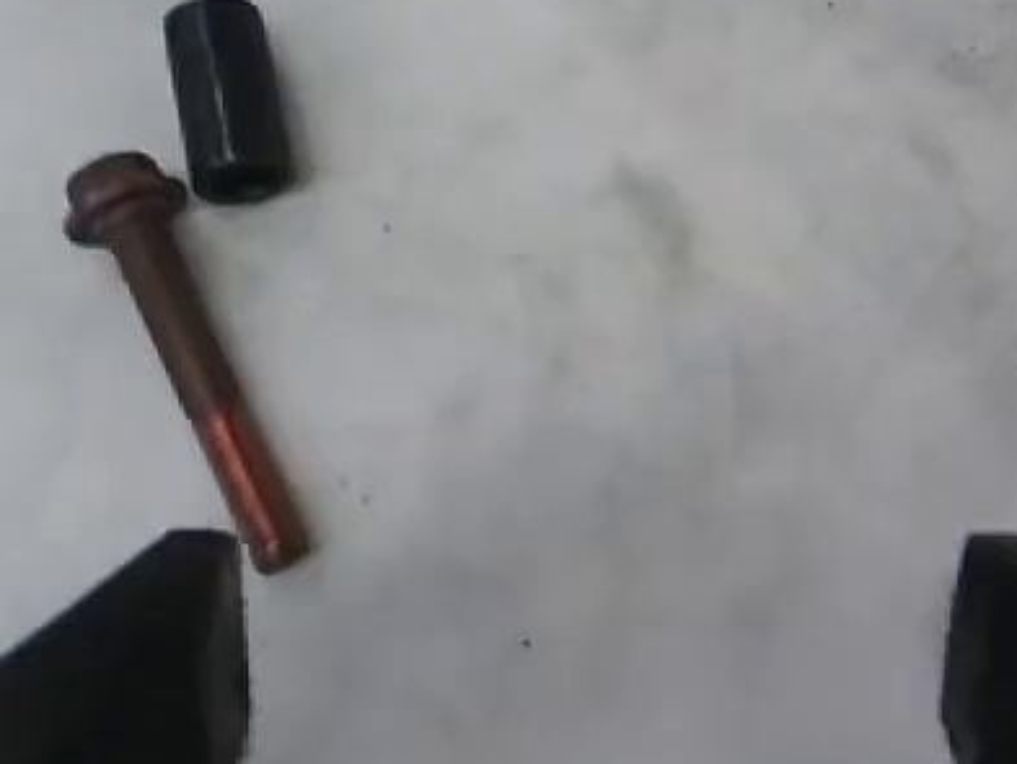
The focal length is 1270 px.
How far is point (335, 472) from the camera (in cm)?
20.9
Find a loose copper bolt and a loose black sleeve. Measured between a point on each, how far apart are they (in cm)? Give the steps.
Loose copper bolt: pixel (187, 366), depth ≈ 20.5 cm
Loose black sleeve: pixel (223, 102), depth ≈ 21.6 cm
Offset in the image plane ≈ 4.4 cm
Depth offset = 21.6 - 20.5 = 1.1 cm
Straight-line distance = sqrt(offset in the image plane^2 + depth offset^2) = sqrt(4.4^2 + 1.1^2) = 4.5 cm
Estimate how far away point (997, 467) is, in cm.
22.6
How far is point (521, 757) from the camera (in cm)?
19.6
